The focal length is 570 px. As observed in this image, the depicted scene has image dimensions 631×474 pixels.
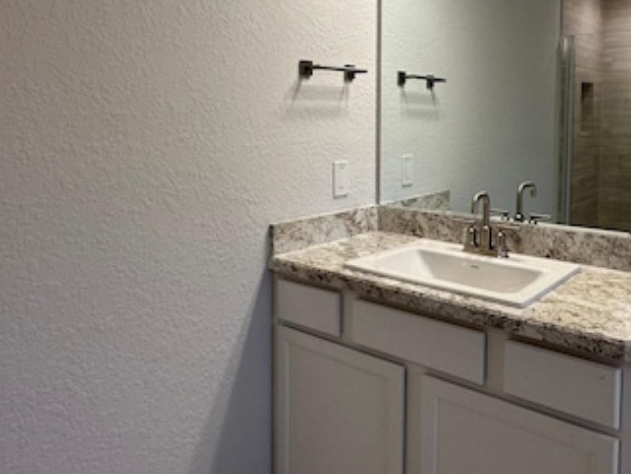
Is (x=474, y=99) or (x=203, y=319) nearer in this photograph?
(x=203, y=319)

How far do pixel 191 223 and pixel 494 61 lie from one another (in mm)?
1220

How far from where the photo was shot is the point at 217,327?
1745 mm

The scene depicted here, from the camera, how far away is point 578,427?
127 centimetres

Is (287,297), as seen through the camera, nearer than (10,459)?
No

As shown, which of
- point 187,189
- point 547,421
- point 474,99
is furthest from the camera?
point 474,99

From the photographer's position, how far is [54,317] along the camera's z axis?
1.40 m

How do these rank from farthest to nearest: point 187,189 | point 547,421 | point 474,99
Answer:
point 474,99, point 187,189, point 547,421

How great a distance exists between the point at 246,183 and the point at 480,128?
899mm

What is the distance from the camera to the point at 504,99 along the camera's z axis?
77.7 inches

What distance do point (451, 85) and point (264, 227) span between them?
0.89 meters

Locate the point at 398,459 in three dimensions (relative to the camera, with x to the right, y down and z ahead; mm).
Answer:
(229, 575, 1626)

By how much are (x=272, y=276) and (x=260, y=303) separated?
90 millimetres

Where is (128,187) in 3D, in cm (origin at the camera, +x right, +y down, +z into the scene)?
(-46, -13, 147)

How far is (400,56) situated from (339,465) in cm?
136

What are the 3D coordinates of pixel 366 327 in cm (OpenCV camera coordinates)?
(15, 24, 163)

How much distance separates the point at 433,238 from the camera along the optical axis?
6.69ft

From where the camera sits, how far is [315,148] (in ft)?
6.23

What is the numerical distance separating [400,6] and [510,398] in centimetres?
138

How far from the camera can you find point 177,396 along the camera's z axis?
5.51 feet

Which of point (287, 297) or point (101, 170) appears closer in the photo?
point (101, 170)

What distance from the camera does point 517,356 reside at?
1.33 meters

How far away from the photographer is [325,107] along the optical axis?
1.90 m
